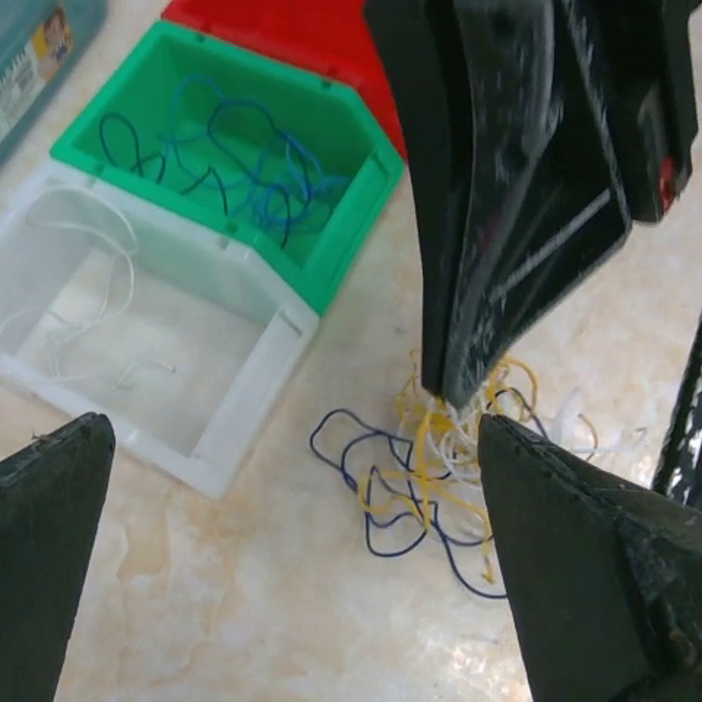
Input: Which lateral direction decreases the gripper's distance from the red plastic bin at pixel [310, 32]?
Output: right
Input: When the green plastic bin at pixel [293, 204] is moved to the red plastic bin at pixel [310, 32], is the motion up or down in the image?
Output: up
